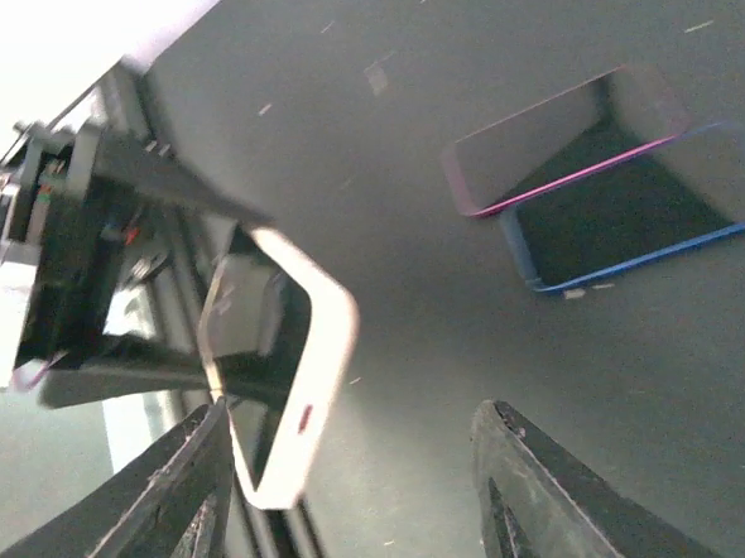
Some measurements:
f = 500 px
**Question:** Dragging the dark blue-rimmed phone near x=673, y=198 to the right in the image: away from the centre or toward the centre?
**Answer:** away from the centre

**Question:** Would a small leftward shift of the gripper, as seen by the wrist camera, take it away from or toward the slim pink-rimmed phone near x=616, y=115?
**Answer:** away from

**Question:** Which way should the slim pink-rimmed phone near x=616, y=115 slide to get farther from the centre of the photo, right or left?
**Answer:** right

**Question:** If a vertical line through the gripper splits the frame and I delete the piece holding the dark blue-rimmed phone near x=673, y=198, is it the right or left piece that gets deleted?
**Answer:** right

